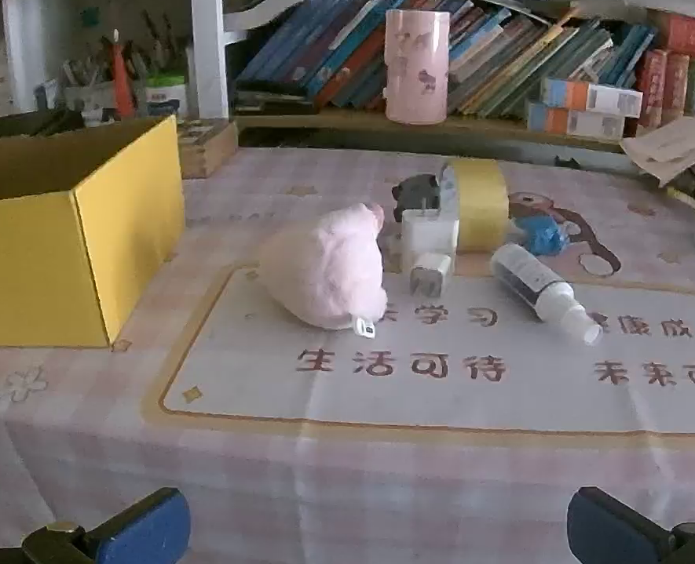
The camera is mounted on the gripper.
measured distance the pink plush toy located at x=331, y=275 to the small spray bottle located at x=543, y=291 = 15.4cm.
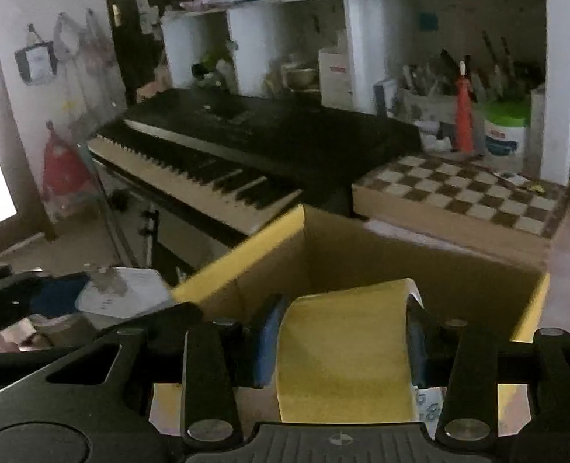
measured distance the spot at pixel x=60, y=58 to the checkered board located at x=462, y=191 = 224.9cm.
